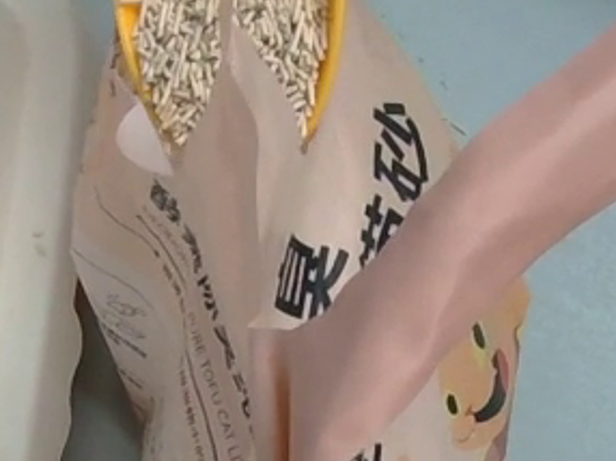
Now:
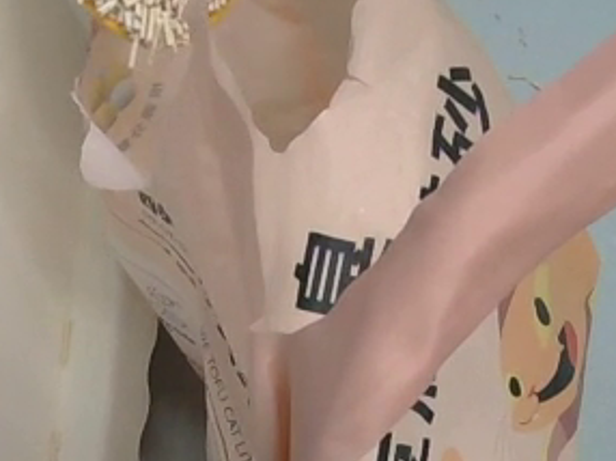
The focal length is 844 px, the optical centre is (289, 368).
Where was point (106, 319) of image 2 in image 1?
[29, 337]
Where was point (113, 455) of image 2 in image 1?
out of view
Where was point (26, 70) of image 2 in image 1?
out of view
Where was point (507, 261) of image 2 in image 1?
moved
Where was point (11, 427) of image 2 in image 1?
out of view
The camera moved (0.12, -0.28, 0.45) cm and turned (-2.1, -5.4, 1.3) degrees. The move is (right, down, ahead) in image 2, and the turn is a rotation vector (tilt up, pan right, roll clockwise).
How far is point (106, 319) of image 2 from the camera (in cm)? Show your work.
In image 1: (29, 337)
Lens distortion: small
Without the rotation = (29, 337) rotated by (2.1, 5.4, -1.3) degrees = (113, 312)
Shift in x = 113 - 106 = 7 px, too small to triangulate
Estimated depth: about 29.8 cm
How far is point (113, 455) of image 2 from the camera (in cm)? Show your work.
In image 1: out of view, so can't triangulate
Estimated depth: about 30.0 cm
